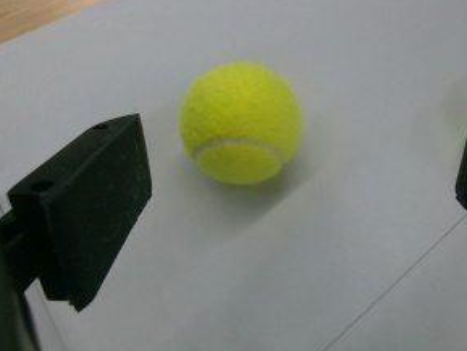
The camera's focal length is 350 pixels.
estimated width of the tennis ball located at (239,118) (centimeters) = 6.2
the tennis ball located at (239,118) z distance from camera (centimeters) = 16.4
